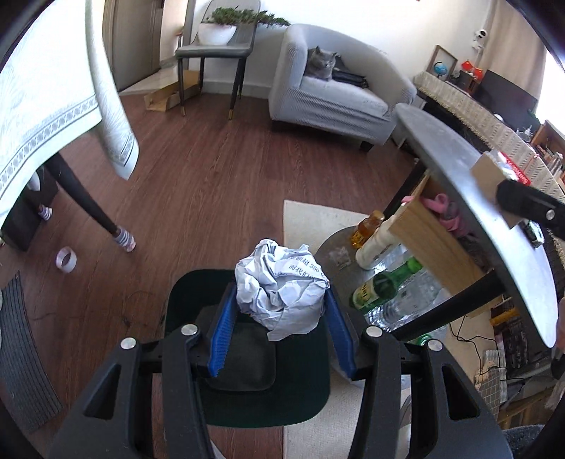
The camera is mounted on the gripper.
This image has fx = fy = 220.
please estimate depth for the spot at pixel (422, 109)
about 112.2 cm
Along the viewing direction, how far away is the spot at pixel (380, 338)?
about 6.9 cm
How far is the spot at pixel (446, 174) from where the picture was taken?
about 13.6 cm
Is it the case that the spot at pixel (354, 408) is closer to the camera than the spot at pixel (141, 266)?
yes
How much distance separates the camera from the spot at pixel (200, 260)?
about 60.3 cm
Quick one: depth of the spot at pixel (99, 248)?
about 53.0 cm
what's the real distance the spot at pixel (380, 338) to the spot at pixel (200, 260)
about 60.1 cm
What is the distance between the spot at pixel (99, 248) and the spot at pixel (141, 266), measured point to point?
about 19.1 cm
